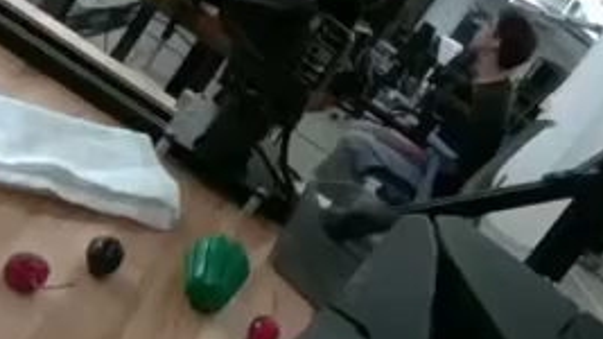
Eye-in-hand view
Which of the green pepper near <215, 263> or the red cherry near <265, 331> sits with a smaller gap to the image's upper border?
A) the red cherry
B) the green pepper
B
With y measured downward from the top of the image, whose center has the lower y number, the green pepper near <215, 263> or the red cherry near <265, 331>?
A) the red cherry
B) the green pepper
B
